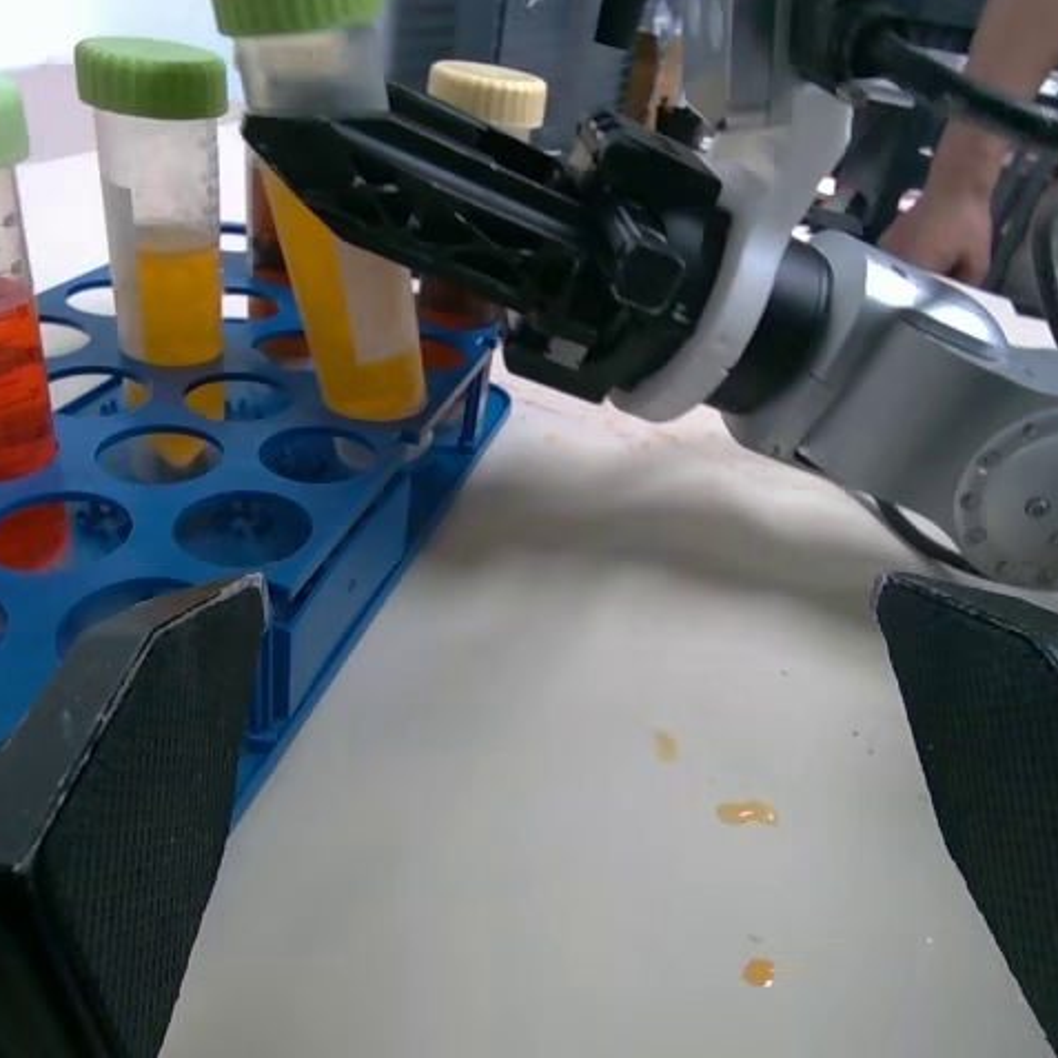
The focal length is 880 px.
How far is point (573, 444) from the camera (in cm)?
32.9
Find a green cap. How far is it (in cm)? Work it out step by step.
Position in the image: (131, 76)
Edge pixels: (78, 78), (225, 78)
Apparent size = 225 - 78 = 147 px
Actual size: about 3.3 cm
Distance from the camera = focal length * actual size / apparent size = 880 * 3.3 / 147 = 19.8 cm
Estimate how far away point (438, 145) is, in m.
0.182
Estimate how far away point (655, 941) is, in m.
0.167
